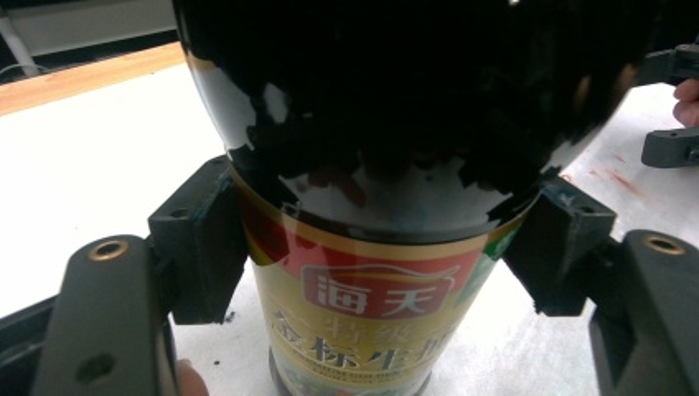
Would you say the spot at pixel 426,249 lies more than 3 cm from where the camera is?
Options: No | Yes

Yes

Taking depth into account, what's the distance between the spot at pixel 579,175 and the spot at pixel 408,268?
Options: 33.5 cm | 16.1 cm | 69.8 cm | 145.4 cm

33.5 cm

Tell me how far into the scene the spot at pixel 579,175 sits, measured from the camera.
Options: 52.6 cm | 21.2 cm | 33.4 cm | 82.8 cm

33.4 cm

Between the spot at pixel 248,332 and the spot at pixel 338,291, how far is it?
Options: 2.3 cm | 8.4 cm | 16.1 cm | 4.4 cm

16.1 cm

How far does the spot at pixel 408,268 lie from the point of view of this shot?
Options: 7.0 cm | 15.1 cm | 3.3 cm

7.0 cm

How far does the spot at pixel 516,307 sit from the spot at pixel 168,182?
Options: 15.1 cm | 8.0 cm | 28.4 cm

28.4 cm

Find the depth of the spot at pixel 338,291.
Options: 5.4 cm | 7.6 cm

7.6 cm

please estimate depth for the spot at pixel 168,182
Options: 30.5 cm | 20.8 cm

30.5 cm

